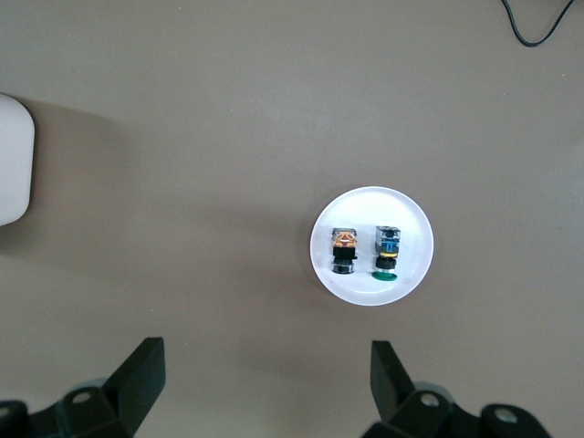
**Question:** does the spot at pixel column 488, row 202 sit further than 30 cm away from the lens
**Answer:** Yes

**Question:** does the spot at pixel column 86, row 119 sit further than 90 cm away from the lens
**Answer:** No

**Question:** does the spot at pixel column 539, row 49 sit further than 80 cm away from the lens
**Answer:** No

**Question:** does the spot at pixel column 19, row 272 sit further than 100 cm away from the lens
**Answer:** No

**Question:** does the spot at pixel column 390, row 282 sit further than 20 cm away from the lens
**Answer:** Yes

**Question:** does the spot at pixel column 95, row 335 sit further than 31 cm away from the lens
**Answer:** Yes

